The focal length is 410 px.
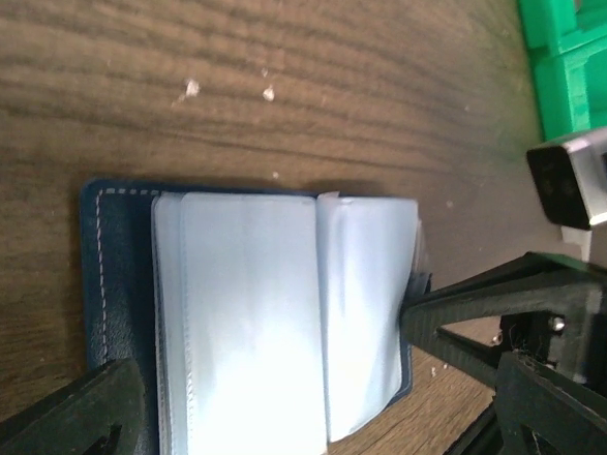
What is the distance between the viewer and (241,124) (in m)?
0.143

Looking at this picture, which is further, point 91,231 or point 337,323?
point 337,323

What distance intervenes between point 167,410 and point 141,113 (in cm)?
8.3

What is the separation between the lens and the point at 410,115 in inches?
9.03

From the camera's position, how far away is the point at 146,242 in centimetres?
11.1

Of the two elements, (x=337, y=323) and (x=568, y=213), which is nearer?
(x=337, y=323)

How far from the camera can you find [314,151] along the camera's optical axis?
0.170 m

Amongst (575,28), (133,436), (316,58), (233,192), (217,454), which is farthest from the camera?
(575,28)

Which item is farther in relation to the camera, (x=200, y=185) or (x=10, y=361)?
(x=200, y=185)

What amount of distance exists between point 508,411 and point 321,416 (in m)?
0.078

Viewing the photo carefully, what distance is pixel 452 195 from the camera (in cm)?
26.7

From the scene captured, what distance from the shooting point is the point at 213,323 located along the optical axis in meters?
0.115

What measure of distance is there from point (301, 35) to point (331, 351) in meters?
0.127

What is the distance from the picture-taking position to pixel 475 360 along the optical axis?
0.178 m

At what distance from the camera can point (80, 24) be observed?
0.107 metres

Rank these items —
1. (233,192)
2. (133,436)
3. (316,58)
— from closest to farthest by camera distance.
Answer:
1. (133,436)
2. (233,192)
3. (316,58)

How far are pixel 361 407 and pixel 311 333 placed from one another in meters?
0.047

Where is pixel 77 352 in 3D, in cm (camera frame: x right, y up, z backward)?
(-5.8, -3.2, -10.4)

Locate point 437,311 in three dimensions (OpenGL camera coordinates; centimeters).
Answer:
(6.1, -3.8, -18.1)

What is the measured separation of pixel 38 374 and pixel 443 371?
22.2 cm

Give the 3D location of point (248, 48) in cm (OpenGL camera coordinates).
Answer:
(-2.0, 6.5, -14.7)

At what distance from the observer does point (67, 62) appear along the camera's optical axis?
0.343 feet

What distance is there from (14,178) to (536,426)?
125mm
